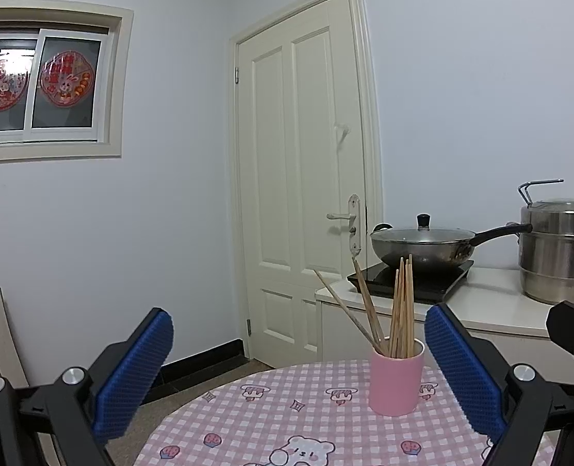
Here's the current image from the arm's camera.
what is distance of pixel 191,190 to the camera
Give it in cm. Maybe 172.9 cm.
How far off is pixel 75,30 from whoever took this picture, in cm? It's roughly 118.8 cm from the lens.
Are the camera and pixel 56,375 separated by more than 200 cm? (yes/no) No
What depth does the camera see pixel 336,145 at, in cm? It's roughly 134.0 cm from the lens.
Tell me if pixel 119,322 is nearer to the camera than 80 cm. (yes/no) No
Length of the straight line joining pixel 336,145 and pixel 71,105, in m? Around 1.359 m.
